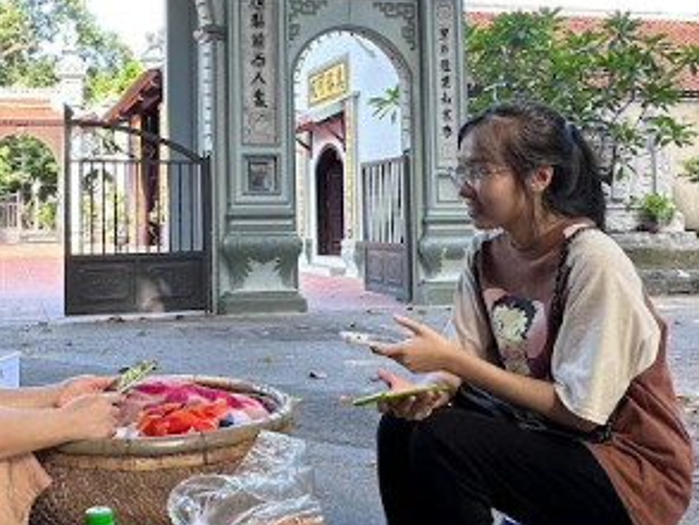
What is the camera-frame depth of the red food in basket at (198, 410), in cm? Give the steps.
Edge pixels: (137, 412), (270, 412)
Real size across the line of sight ≈ 29.6 cm
Apparent size = 270 − 137 = 133 px
Focal length ≈ 970 px
Distance = focal length × real size ÷ apparent size = 970 × 29.6 ÷ 133 = 215.9 cm
